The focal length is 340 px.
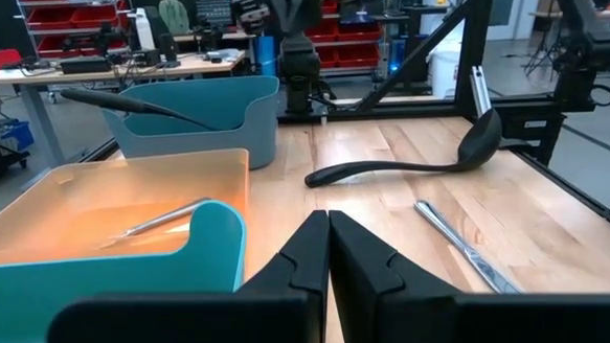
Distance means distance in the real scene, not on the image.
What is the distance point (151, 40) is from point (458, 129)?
104.19 inches

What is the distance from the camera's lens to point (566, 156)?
105.49 inches

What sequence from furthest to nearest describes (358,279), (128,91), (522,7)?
(522,7) > (128,91) > (358,279)

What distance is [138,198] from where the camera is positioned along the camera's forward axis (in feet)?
1.55

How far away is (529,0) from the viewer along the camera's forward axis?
527.4 cm

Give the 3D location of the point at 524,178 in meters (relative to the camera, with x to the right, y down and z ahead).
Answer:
(0.324, 0.010, 0.503)

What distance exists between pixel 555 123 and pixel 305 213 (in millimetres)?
680

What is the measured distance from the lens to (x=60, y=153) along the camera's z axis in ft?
9.40

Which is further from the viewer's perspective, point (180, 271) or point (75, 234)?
point (75, 234)

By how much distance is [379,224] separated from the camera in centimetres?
41.4

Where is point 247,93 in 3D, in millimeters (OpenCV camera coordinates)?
(-110, -149, 643)

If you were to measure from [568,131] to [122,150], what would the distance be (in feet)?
12.39

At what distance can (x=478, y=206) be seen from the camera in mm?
441

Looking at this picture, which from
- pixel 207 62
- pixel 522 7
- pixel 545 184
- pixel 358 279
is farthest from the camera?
pixel 522 7

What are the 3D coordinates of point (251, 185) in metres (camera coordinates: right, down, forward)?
(-0.082, 0.021, 0.513)

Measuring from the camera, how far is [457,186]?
48.7 centimetres

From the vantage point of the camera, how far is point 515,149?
1.948 feet

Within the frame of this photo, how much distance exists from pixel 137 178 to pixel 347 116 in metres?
0.48

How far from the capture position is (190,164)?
45.7 centimetres

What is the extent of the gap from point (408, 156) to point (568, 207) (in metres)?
0.23

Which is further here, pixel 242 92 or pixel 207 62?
pixel 207 62

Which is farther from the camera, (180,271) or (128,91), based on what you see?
(128,91)

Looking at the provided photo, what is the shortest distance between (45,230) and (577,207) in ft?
2.18
